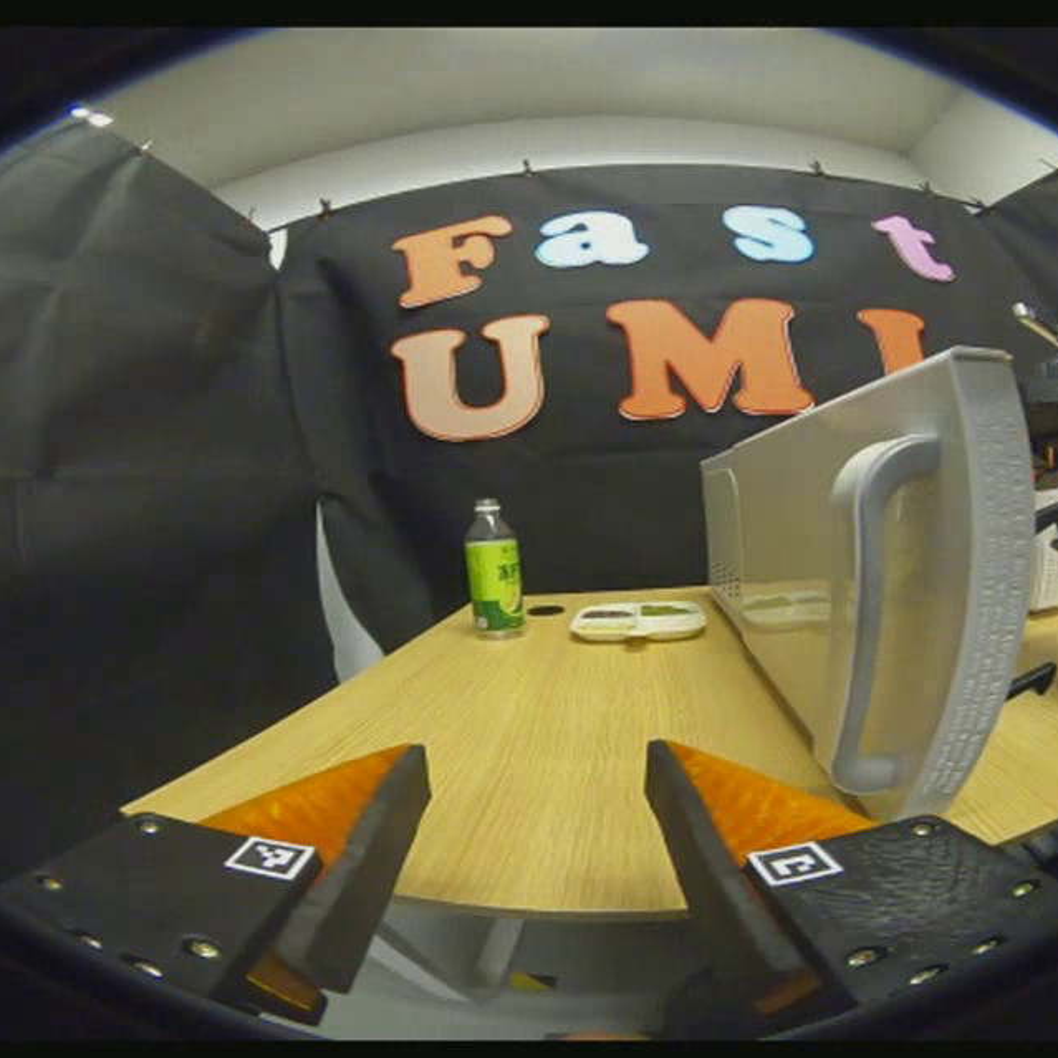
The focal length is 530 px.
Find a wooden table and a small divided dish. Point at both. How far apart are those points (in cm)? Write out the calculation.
Wooden table: pixel (543, 734), depth ≈ 36.3 cm
Small divided dish: pixel (638, 620), depth ≈ 64.5 cm
Offset in the image plane ≈ 13.6 cm
Depth offset = 64.5 − 36.3 = 28.2 cm
Straight-line distance = √(offset in the image plane² + depth offset²) = √(13.6² + 28.2²) = 31.3 cm
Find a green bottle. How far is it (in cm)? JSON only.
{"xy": [494, 568], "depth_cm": 62.1}
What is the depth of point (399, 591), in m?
1.079
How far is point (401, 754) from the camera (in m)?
0.143
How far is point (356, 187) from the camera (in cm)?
104.5
